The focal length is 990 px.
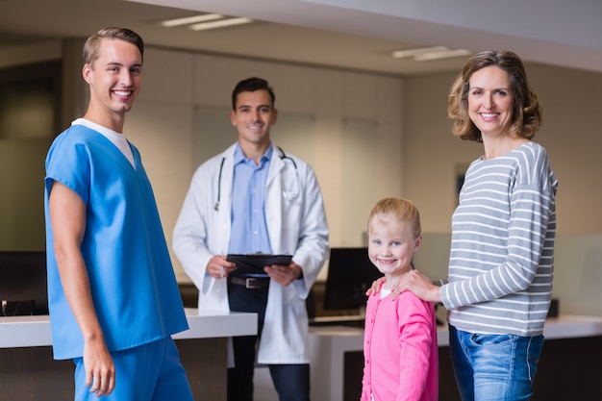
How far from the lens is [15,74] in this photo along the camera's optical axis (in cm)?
873

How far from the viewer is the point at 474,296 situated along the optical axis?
2.38m

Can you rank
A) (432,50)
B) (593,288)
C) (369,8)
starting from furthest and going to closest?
1. (432,50)
2. (593,288)
3. (369,8)

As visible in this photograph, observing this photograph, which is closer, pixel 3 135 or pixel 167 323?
pixel 167 323

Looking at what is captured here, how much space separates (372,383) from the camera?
257cm

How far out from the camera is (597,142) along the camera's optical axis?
8.48 m

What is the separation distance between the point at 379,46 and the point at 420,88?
1.75 metres

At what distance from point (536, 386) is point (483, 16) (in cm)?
254

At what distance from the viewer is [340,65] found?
9.45 m

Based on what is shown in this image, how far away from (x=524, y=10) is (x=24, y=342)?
2792 mm

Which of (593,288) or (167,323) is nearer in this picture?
(167,323)

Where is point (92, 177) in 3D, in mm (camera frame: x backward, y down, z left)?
(-2377, -55, 498)

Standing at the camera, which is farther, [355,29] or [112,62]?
[355,29]

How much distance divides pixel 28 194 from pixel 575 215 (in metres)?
4.64

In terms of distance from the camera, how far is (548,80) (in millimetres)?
8875

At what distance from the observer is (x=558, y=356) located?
20.3ft

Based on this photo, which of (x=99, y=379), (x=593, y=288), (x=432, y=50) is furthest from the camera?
(x=432, y=50)

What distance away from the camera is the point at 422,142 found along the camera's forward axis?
995 cm

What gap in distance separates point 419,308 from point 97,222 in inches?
32.7

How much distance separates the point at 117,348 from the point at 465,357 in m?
0.85

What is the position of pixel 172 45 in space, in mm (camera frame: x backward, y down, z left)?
(-8281, -1290, 1070)

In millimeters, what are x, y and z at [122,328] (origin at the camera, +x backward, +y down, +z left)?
(-2393, 308, 430)

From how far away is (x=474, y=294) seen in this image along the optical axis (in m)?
2.37
